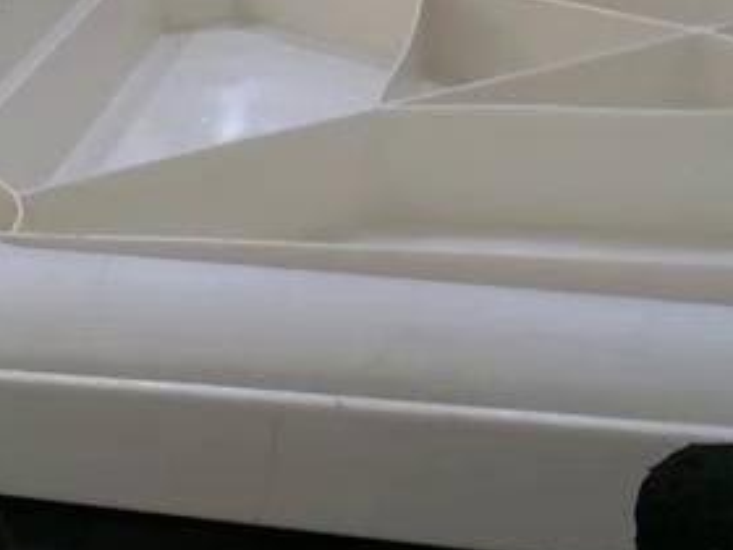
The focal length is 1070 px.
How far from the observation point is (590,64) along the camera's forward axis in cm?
28.5

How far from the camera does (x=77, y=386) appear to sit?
0.169m

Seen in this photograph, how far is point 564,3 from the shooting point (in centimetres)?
32.3

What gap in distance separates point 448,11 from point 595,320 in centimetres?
17.8

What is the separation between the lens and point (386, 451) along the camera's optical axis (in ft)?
0.546

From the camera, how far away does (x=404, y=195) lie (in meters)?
0.261

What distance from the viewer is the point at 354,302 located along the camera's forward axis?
0.188 m

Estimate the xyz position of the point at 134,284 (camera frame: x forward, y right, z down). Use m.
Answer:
(0.192, -0.042, 0.002)

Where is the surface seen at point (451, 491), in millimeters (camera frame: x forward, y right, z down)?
(170, 14, 35)

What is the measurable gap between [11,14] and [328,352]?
0.762ft

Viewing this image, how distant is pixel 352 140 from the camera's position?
0.254 metres

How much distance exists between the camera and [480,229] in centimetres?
26.2

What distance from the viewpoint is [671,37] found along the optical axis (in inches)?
11.36

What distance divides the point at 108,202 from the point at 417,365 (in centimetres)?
10.0

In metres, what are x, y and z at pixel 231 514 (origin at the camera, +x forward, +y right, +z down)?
(0.182, -0.023, 0.042)

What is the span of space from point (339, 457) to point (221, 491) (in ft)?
0.078
